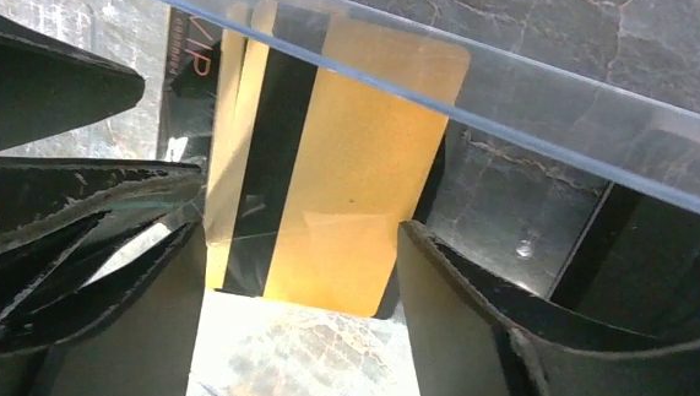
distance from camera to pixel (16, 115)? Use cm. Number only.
12.6

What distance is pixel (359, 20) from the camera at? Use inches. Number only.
5.7

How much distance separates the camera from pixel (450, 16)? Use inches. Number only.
5.4

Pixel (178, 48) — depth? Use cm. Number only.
14.9

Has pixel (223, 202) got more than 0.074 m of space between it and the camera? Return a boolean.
true

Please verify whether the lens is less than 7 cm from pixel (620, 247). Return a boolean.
false

